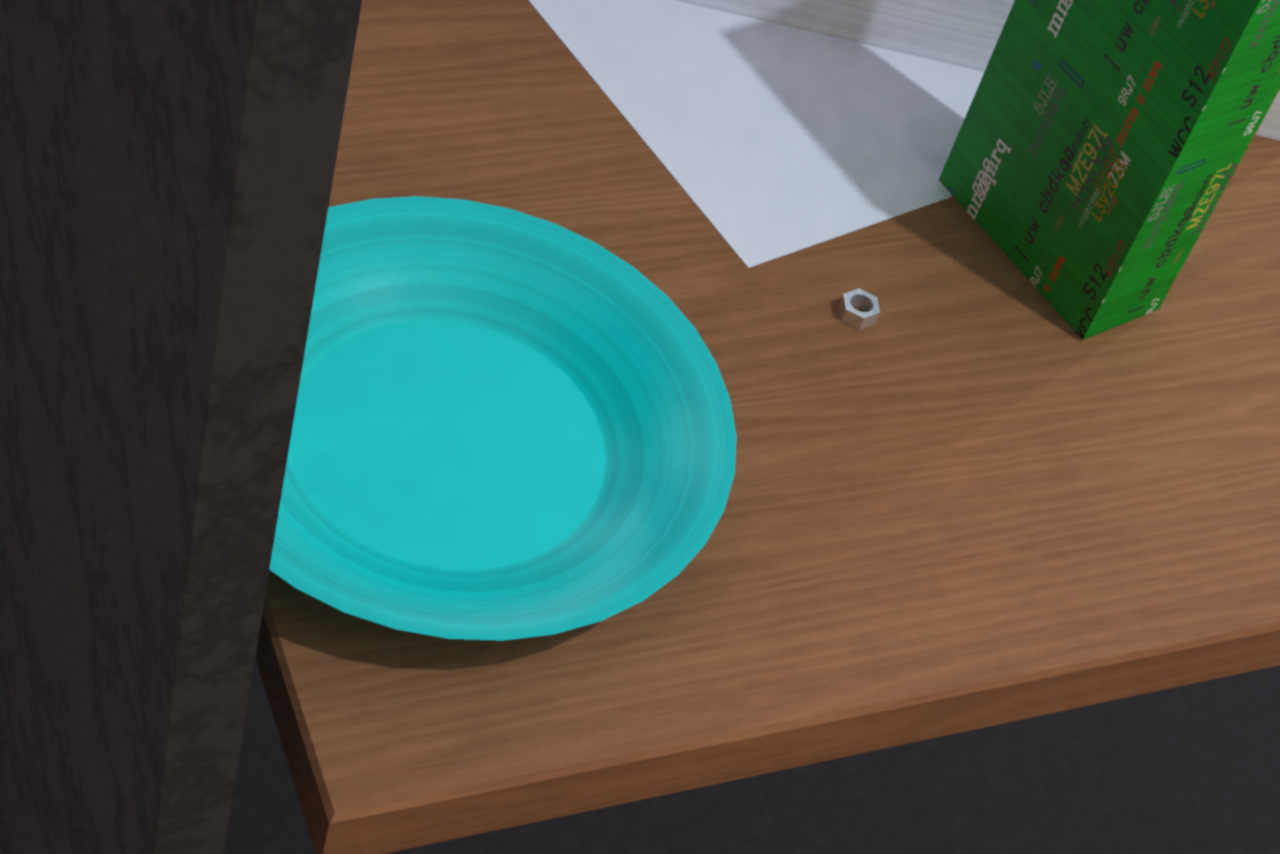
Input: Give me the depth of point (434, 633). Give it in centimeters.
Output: 74
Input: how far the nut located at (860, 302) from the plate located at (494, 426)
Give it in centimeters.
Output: 16
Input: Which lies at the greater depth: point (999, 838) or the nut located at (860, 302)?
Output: point (999, 838)
